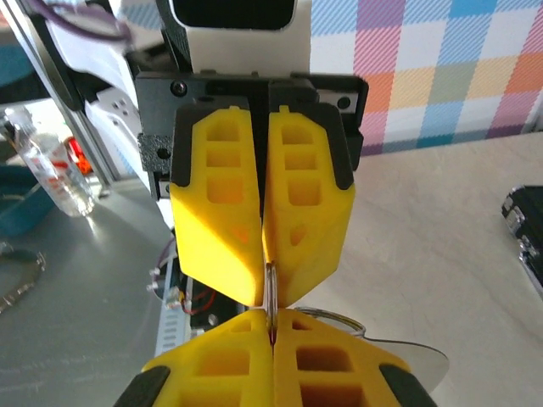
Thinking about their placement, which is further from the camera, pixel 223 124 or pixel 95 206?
pixel 95 206

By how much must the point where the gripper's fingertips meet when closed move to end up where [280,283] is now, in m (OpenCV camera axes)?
(0.002, -0.015, -0.006)

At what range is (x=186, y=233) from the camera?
0.095 meters

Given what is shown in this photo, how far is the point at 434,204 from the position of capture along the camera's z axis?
2.036 feet

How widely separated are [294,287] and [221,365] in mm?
27

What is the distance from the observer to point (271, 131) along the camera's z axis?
110 millimetres

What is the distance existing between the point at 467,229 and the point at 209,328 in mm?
460

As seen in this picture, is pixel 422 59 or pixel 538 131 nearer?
pixel 422 59

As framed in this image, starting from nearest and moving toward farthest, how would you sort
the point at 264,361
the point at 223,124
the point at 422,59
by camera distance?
the point at 264,361 → the point at 223,124 → the point at 422,59

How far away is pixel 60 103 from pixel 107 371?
1.571 feet

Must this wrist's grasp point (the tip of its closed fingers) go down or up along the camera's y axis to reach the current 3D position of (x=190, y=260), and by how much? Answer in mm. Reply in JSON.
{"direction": "up", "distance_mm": 18}

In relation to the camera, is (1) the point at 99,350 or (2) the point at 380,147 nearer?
(1) the point at 99,350

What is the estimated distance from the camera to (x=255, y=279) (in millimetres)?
83

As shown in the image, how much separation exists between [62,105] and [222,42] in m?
0.623

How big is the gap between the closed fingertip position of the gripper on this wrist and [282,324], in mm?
13

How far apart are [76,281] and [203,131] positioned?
0.577 meters

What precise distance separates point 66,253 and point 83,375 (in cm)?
25.1

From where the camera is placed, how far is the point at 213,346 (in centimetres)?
7.2

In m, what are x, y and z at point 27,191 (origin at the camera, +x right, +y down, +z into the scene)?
(-0.560, -0.032, 0.771)

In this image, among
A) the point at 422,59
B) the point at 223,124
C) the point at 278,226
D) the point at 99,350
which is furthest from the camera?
the point at 422,59

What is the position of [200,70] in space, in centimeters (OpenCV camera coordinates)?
(-2.9, -5.8, 14.5)

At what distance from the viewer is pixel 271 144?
107mm

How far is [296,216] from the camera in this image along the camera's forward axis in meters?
0.091

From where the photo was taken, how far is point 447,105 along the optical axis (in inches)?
29.43

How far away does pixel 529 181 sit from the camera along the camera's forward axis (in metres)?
0.641

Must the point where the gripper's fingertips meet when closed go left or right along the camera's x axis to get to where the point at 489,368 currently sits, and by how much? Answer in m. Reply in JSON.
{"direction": "right", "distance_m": 0.274}

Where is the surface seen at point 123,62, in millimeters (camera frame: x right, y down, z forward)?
(-124, -123, 285)
